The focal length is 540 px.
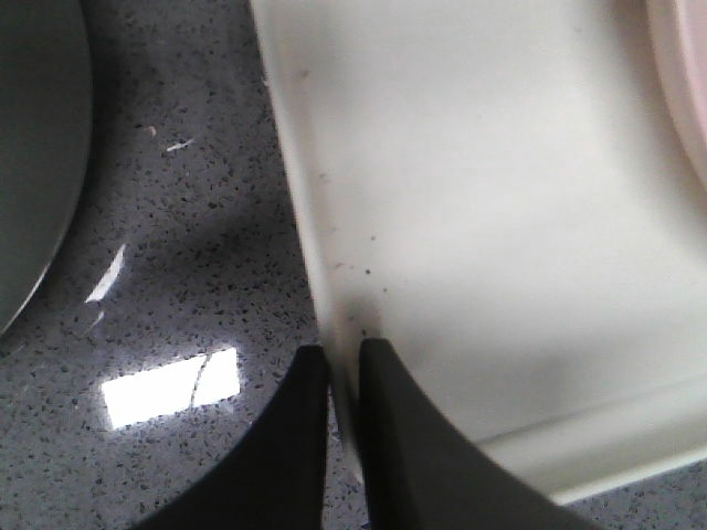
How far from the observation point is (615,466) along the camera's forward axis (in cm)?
13.2

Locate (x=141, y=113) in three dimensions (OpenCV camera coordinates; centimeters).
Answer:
(-7.7, -5.0, 21.3)

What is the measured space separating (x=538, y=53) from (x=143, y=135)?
0.148 m

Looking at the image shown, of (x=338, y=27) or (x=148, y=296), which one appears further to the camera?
(x=148, y=296)

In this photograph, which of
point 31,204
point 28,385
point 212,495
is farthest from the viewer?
point 28,385

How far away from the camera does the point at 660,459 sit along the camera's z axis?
0.435 feet

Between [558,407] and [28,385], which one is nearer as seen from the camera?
[558,407]

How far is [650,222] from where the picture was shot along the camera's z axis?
14.0 cm

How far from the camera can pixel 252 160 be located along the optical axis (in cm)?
21.6

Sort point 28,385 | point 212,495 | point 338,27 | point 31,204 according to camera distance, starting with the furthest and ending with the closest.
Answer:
1. point 28,385
2. point 31,204
3. point 338,27
4. point 212,495

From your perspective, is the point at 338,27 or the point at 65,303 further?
the point at 65,303

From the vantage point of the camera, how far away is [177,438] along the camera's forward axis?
21.3 cm

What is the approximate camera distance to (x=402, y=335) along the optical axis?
12.9 cm

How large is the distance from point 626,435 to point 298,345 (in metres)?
0.120

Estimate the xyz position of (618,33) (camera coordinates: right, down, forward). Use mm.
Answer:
(70, -52, 138)

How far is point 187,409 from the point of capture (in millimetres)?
214

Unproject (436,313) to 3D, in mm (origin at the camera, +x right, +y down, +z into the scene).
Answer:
(23, 17, 129)

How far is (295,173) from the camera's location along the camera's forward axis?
0.127 metres

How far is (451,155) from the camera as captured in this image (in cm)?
13.0

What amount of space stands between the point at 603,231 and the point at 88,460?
0.198 m

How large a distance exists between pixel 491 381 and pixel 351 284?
0.139 feet

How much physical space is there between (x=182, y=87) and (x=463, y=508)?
19.2 cm

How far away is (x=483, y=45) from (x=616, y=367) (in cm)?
8.6
